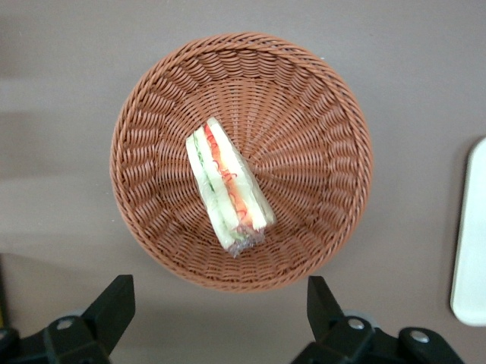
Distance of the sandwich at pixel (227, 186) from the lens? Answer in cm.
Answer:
29.4 cm.
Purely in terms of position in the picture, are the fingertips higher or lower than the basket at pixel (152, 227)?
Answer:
Lower.
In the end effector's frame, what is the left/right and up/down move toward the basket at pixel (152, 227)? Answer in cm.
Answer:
Left by 10.3 cm, down by 3.4 cm.
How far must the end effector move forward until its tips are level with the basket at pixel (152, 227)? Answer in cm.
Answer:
20.2 cm.
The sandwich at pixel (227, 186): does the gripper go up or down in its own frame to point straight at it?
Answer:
Up.
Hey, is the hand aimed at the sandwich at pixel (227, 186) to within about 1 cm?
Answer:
No.
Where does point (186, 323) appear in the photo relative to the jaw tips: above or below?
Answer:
Below.
